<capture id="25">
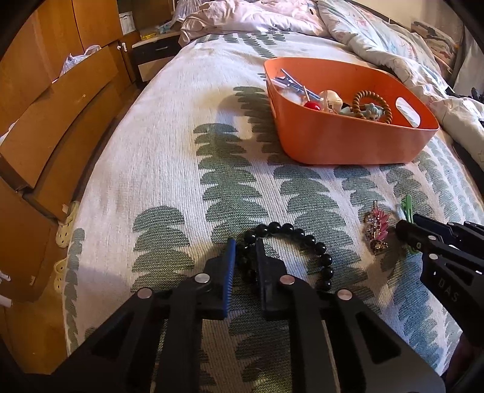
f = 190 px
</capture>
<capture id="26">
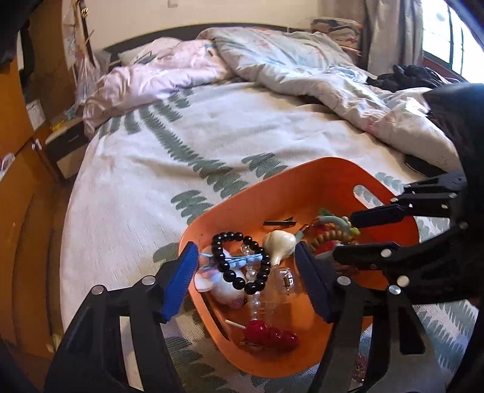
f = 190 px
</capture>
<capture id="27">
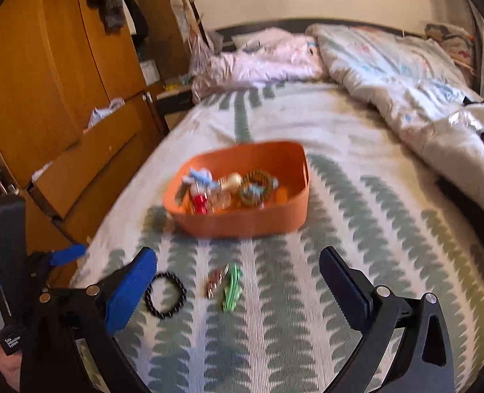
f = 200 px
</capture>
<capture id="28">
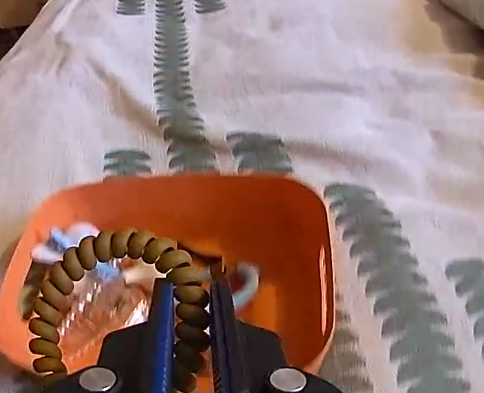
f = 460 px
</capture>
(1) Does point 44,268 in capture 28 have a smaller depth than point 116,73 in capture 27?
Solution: Yep.
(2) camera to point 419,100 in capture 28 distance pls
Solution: 45.4 centimetres.
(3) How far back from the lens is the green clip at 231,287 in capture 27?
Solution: 22.0 centimetres.
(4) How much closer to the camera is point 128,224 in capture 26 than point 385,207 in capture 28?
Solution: 13.5 centimetres.
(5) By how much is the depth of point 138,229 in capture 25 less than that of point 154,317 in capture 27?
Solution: 6.8 centimetres.
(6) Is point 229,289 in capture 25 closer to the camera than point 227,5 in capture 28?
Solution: Yep.
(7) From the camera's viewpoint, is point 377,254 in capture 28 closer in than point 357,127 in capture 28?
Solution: Yep.
